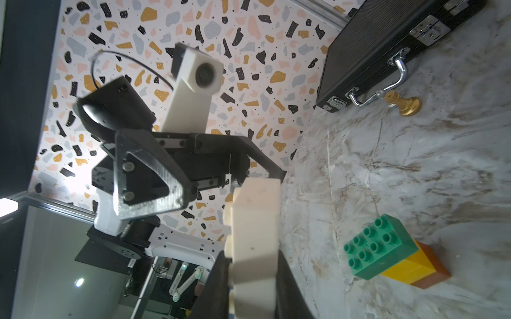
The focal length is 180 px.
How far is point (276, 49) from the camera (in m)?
0.67
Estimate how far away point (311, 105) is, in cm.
71.8
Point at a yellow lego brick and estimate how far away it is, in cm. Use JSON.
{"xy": [416, 267], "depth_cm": 17.3}
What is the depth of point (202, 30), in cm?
64.3
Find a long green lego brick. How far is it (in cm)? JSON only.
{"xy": [384, 244], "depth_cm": 17.1}
